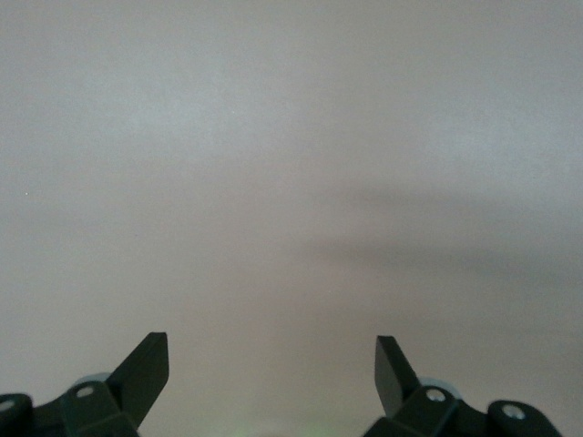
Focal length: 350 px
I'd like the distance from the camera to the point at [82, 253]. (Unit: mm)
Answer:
Somewhere near 627 millimeters.
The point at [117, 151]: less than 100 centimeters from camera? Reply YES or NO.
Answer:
YES
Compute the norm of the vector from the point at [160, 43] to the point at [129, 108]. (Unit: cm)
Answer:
Just about 11.7 centimeters.
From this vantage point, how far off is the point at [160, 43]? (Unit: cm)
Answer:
Its depth is about 56.2 centimeters.
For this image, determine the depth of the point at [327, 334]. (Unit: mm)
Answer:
It's roughly 650 millimeters from the lens.
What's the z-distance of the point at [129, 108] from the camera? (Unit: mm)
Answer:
About 581 millimeters from the camera.
